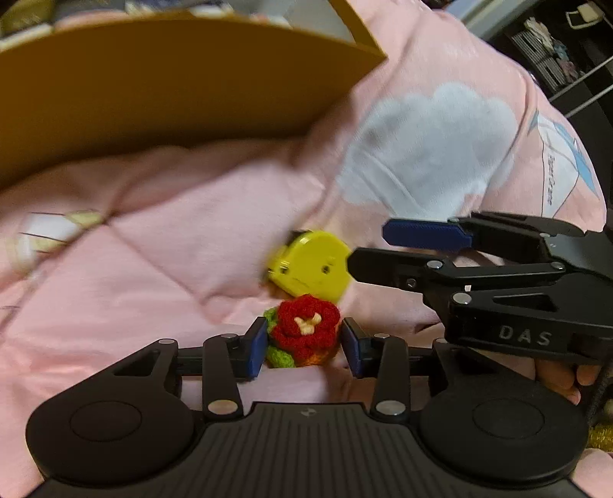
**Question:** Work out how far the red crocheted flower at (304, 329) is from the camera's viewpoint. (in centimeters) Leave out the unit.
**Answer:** 13

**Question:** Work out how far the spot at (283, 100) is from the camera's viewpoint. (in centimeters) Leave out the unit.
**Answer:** 18

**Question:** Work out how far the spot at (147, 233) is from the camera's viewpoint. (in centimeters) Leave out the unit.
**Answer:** 15

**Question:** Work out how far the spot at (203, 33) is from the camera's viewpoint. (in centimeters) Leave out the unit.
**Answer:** 10

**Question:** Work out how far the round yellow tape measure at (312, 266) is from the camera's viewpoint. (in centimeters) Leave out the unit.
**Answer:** 18

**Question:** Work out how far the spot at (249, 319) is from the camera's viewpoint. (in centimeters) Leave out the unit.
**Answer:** 17

